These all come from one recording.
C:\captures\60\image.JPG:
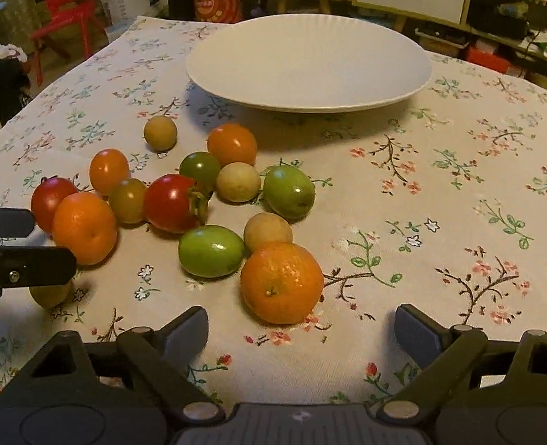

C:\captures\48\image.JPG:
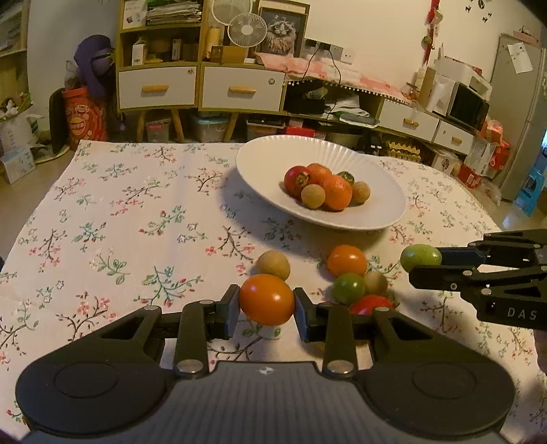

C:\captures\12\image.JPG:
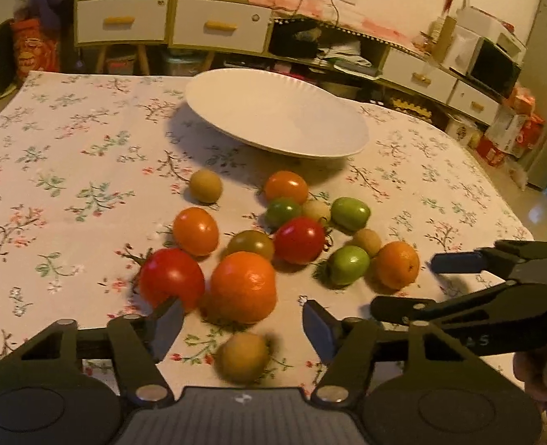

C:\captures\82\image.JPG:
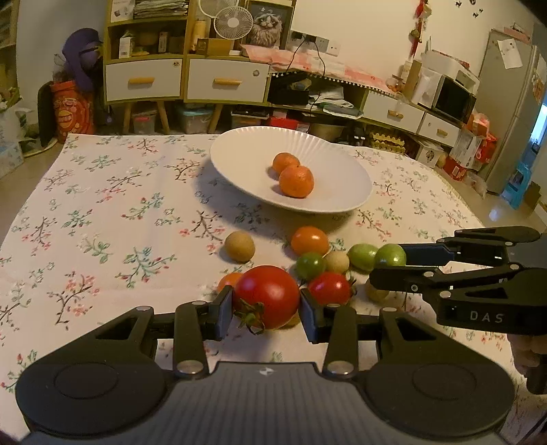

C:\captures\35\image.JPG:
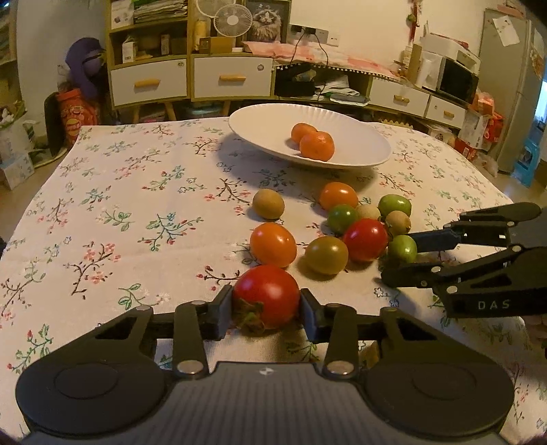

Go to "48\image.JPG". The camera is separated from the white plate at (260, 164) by 0.305 metres.
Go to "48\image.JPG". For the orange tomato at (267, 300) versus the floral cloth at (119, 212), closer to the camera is the orange tomato.
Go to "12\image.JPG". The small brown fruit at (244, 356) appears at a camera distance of 0.153 metres.
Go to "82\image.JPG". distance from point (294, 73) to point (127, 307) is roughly 1.193 metres
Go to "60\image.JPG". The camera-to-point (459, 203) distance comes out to 0.195 metres.
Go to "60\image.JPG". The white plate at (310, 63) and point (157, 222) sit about 0.227 metres from each other.
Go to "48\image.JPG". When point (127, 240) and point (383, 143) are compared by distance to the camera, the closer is point (127, 240).
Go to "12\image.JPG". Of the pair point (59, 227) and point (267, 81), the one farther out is point (267, 81).
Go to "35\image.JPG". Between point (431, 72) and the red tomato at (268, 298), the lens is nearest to the red tomato at (268, 298).
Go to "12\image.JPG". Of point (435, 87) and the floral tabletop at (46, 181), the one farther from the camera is point (435, 87).
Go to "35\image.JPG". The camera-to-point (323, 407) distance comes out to 0.046 metres.
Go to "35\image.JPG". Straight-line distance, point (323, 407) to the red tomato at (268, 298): 0.085 metres.
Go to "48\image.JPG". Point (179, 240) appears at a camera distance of 0.231 metres.
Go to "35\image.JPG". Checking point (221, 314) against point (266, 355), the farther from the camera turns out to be point (266, 355).
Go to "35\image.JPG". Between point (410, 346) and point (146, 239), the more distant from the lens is point (146, 239).
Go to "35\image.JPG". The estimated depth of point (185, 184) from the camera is 0.254 metres.
